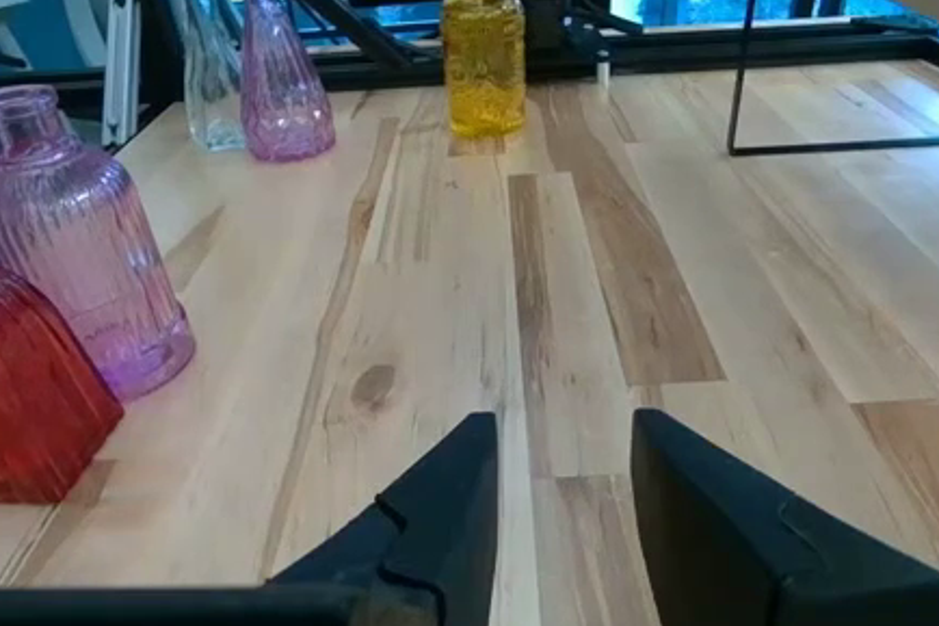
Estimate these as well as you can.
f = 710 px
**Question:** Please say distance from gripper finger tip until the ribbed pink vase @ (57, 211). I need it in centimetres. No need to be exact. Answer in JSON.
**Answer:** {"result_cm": 25}

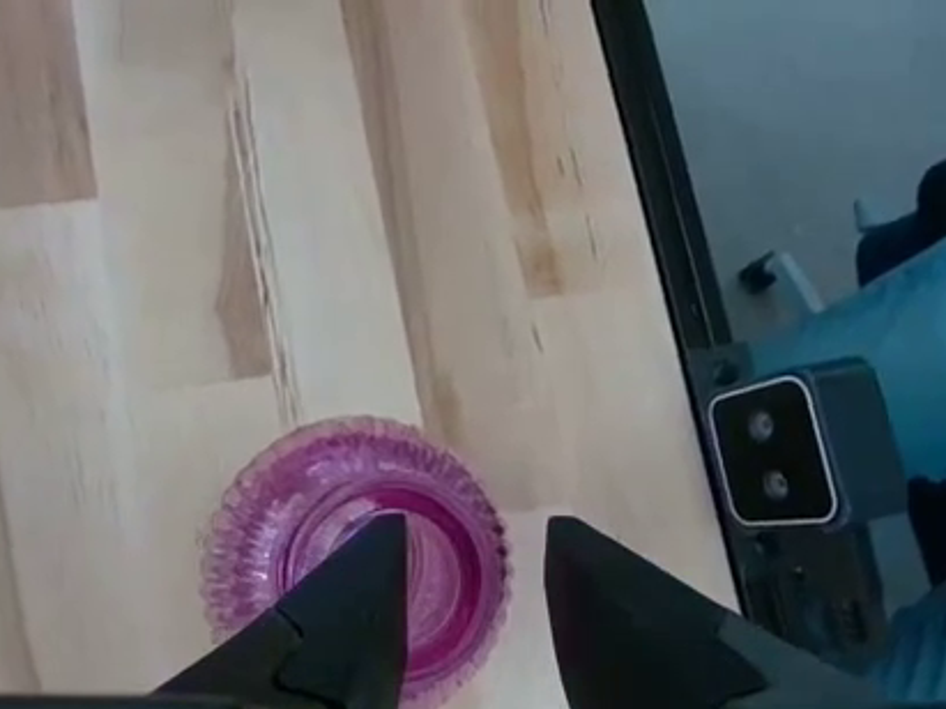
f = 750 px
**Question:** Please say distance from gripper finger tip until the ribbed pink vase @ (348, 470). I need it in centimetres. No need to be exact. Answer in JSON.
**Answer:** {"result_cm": 4}

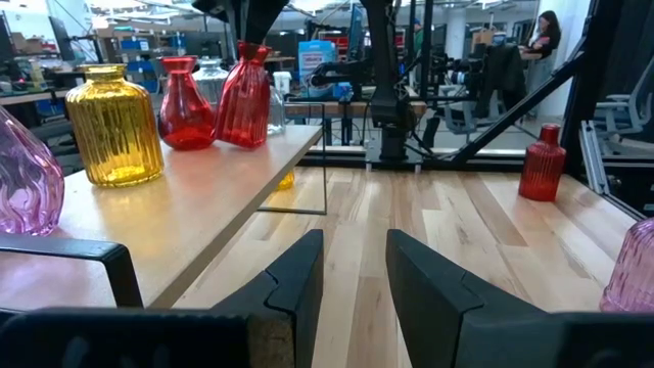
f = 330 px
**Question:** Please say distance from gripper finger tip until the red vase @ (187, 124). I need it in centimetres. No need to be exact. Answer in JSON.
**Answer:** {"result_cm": 32}

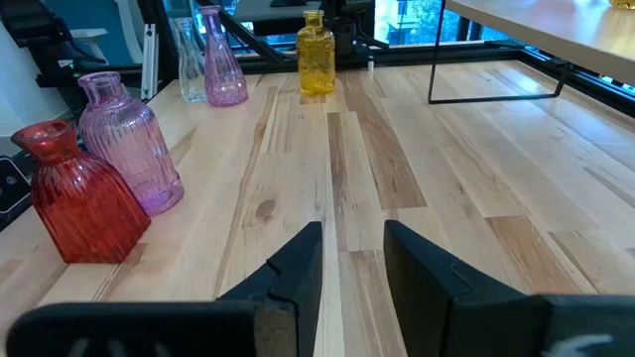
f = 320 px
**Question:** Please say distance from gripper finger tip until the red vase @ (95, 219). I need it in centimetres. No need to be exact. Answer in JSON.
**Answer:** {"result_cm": 23}

